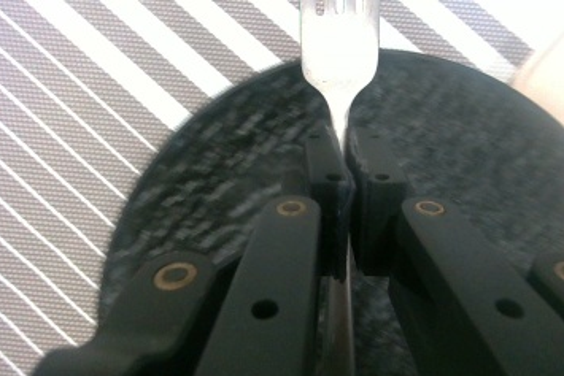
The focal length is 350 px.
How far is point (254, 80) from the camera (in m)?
0.132
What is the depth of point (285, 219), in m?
0.077
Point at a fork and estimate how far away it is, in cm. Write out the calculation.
Pixel: (339, 32)
Edges: (305, 76), (372, 76)
Span in the image = 372 - 305 = 67 px
Actual span ≈ 2.3 cm
Depth = focal length × actual span / span in the image = 350 × 2.3 / 67 = 12.0 cm
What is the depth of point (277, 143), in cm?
13.8
